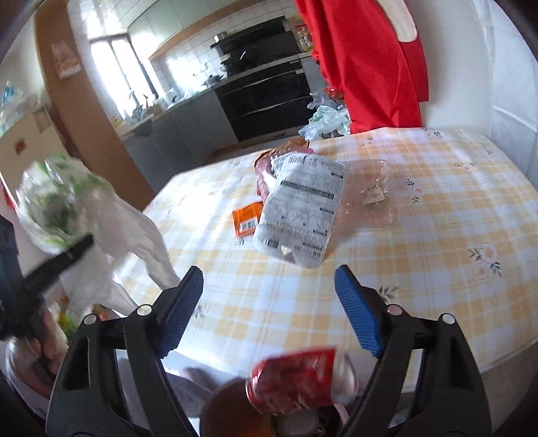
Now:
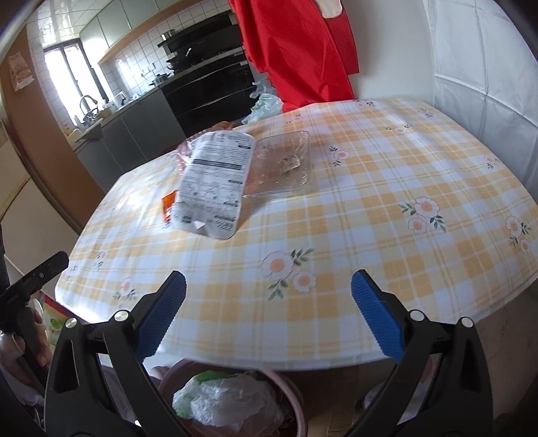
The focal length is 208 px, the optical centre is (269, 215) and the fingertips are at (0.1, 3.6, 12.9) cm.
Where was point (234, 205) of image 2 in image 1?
[323, 234]
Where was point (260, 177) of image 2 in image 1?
[345, 207]
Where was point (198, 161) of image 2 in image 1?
[288, 183]
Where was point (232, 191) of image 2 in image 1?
[322, 220]
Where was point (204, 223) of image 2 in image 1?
[292, 249]
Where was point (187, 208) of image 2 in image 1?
[273, 232]
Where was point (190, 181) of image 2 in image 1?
[277, 203]
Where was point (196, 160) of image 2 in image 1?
[285, 182]
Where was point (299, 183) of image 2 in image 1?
[383, 217]
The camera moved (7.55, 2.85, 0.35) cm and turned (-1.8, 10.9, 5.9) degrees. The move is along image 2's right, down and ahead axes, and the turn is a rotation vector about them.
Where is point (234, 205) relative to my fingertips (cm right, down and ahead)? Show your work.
Match in image 1: (323, 234)
Lens distortion: small
Corrected for the turn = (323, 234) rotated by (1.8, -10.9, -5.9) degrees = (284, 223)
Disparity in x = 284 - 234 = 50 px
Pixels from centre = 284 - 269 = 15 px
Depth = (focal length × move right - pixels from centre × move ahead) / disparity = (208 × 7.55 - 15 × 0.35) / 50 = (1570.4 - 5.25) / 50 = 1565.15 / 50 = 31.3 cm
Right of the camera ≈ -5.4 cm
Down from the camera ≈ -1.6 cm
From the fingertips = (right, down, depth) - fingertips = (-5.4, -1.6, 31.3) - (0.1, 3.6, 12.9) = (-5.5, -5.2, 18.4) cm
Would closing now pinch that exact spot? no
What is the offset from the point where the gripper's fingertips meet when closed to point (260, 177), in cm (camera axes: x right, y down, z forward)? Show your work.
Match in image 1: (345, 207)
Lens distortion: too large to triangulate
Depth ≈ 36.4 cm
Right of the camera = (x - centre x) × depth / focal length = (260 - 269) × 36.4 / 208 = -1.6 cm
Down from the camera = (y - centre y) × depth / focal length = (177 - 215) × 36.4 / 208 = -6.7 cm
From the fingertips = (right, down, depth) - fingertips = (-1.6, -6.7, 36.4) - (0.1, 3.6, 12.9) = (-1.7, -10.3, 23.5) cm
Would closing now pinch that exact spot? no
